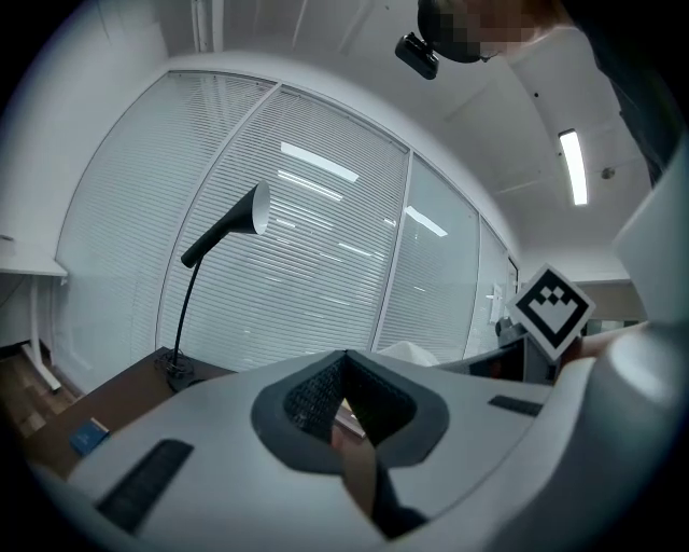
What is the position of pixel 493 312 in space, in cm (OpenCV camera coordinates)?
(179.1, 45.0, 151.8)

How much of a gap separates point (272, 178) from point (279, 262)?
1.374ft

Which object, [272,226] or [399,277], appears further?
[399,277]

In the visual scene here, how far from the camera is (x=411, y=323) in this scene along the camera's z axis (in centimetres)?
97.6

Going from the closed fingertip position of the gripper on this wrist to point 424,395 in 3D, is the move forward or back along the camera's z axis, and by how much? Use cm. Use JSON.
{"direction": "back", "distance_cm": 5.5}

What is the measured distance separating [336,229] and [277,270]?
0.352m

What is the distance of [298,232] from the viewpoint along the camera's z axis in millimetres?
731

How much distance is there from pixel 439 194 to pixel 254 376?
5.092ft

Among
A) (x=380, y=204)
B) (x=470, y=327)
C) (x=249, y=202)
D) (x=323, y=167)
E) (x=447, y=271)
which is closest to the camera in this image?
(x=249, y=202)

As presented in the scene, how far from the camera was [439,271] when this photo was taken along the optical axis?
3.598 ft

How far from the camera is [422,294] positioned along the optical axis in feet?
3.339

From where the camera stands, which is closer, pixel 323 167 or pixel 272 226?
pixel 272 226

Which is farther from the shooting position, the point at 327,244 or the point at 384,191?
the point at 384,191

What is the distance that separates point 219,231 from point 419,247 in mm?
1065

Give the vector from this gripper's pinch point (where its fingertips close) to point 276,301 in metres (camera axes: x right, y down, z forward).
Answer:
(-0.310, 0.066, 0.576)

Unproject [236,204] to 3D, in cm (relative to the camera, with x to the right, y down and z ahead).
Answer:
(-28.0, -18.3, 35.8)

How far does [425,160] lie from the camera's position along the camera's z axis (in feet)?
3.570

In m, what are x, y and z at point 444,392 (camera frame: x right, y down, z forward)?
(0.043, 0.051, 0.054)

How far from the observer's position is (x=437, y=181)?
1.162 metres

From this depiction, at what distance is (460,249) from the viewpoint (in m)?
1.226

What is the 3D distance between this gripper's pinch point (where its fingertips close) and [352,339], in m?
0.762

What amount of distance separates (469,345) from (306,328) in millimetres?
1586

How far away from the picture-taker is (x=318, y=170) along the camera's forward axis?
2.546 ft

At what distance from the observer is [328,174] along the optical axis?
31.39 inches

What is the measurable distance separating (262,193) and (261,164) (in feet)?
1.536

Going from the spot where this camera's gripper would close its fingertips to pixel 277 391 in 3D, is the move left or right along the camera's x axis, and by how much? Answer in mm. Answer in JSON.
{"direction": "left", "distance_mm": 36}

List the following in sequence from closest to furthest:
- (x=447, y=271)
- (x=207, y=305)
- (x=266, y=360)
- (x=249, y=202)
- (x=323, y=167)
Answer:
(x=249, y=202), (x=207, y=305), (x=266, y=360), (x=323, y=167), (x=447, y=271)
